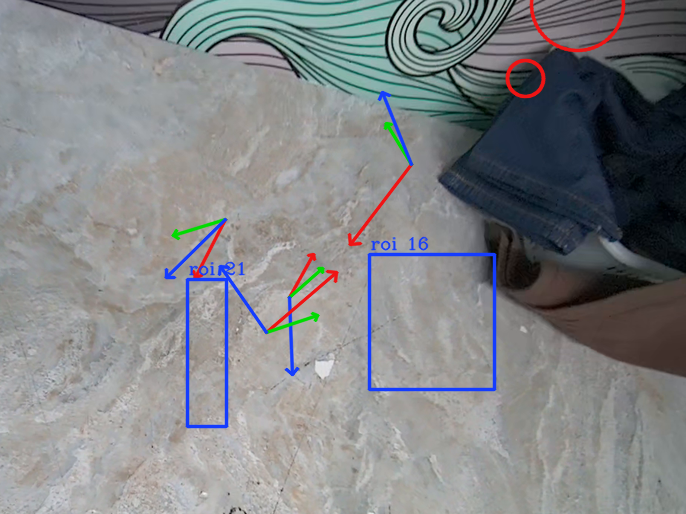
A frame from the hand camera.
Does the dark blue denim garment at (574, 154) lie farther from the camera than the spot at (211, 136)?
Yes
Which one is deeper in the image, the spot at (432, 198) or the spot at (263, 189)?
The spot at (432, 198), it's more distant.
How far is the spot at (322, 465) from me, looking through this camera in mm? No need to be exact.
Its depth is about 377 millimeters.
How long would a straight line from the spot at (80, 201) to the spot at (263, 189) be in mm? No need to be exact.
170 millimeters
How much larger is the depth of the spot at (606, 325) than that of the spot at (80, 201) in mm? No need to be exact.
Something like 180 millimeters.
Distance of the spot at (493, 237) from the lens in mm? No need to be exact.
Looks like 623 millimeters.
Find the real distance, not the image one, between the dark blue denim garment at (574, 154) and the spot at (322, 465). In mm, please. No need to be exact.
~358 millimeters
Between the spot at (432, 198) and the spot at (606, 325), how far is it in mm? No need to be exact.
Roughly 198 millimeters.
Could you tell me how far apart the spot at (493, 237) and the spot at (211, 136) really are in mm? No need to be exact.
Just about 333 millimeters.
